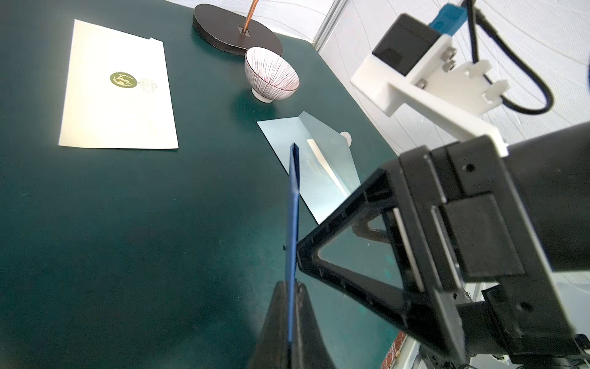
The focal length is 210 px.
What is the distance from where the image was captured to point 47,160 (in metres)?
0.201

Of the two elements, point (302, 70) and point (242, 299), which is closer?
point (242, 299)

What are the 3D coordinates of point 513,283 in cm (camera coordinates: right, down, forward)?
(7.3, 3.2, 6.8)

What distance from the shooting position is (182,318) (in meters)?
0.190

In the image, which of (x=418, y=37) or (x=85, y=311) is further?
(x=85, y=311)

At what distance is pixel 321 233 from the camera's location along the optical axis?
4.52 inches

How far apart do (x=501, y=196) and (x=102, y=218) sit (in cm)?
28.6

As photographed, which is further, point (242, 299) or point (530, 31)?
point (530, 31)

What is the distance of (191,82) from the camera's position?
13.75 inches

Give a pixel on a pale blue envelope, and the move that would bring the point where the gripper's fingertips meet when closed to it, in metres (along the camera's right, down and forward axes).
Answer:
[319, 159], offset (0.054, -0.085, 0.308)

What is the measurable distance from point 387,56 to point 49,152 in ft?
1.022

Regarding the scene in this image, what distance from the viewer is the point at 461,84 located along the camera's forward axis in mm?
110

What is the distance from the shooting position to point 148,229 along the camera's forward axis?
212 mm

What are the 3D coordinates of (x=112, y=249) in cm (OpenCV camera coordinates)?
(-16.7, 6.2, 19.1)

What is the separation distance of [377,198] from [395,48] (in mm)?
84

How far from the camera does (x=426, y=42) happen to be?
0.109m

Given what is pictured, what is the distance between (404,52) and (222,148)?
0.258 m

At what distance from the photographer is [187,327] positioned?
18.9 centimetres
